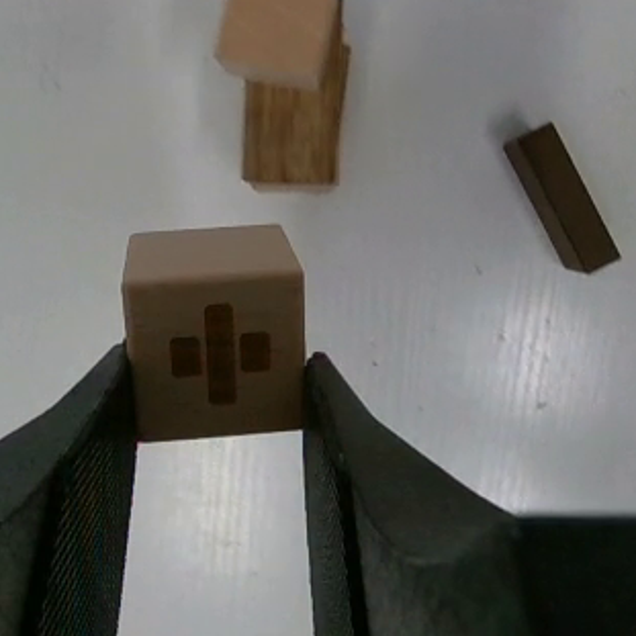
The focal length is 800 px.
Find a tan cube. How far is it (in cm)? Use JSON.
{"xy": [209, 297], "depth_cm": 12.9}
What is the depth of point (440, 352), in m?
0.34
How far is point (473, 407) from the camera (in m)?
0.34
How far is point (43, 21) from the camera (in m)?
0.35
